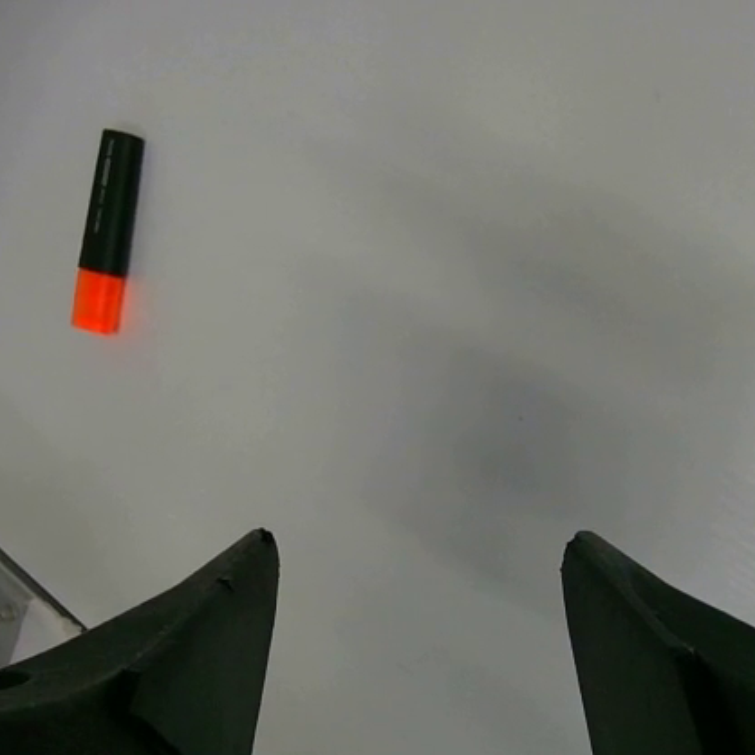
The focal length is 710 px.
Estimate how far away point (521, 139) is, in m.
0.287
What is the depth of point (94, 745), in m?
0.067
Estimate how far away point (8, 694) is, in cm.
6.8
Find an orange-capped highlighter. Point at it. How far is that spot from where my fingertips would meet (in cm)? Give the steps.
Where the fingertips would meet: at (420, 545), depth ≈ 14.9 cm
Orange-capped highlighter: at (105, 253), depth ≈ 36.8 cm
Ahead = object depth − fingertip depth = 36.8 − 14.9 = 21.9 cm
Right of the fingertips ≈ -16.8 cm
Down from the fingertips ≈ -12.0 cm
Total distance = √(ahead² + right² + down²) = √(21.9² + (-16.8)² + (-12.0)²) = 30.1 cm
